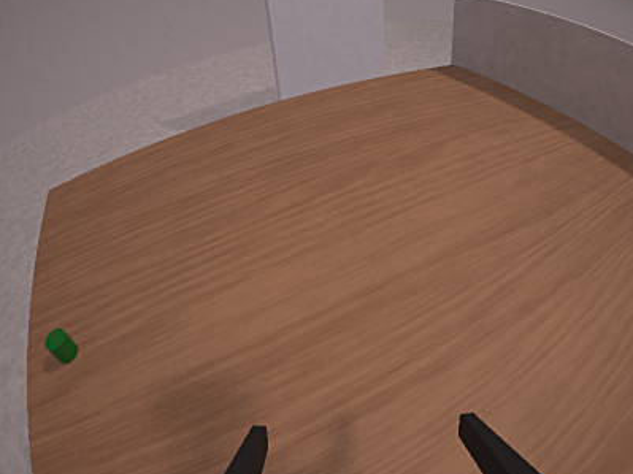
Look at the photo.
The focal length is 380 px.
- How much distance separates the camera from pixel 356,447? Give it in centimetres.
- 21.0 cm
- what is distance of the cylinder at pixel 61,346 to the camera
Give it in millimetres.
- 259 mm
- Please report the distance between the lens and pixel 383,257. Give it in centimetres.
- 33.0 cm
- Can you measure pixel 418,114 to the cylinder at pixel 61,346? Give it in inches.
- 21.2 in
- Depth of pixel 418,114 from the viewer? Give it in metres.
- 0.546 m
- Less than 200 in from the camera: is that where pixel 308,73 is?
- Yes
